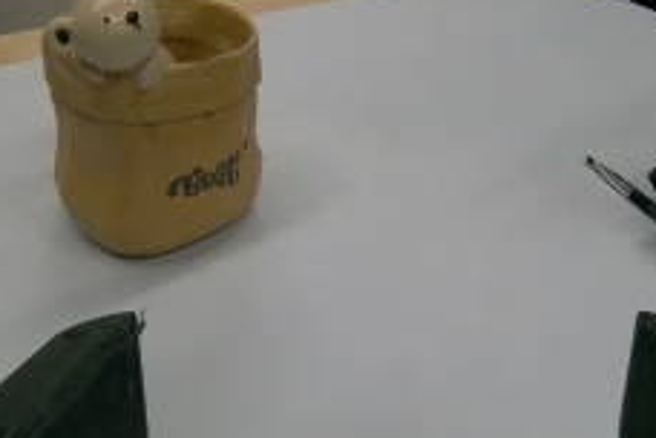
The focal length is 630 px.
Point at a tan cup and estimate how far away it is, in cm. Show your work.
Position in the image: (159, 159)
Endpoints: (60, 135), (254, 114)
Span in the image = sqrt((254 - 60)^2 + (135 - 114)^2) = 195 px
True span ≈ 7.3 cm
Depth = focal length * true span / span in the image = 630 * 7.3 / 195 = 23.6 cm
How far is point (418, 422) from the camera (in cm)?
21.0
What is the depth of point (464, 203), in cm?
30.5
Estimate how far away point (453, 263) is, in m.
0.271
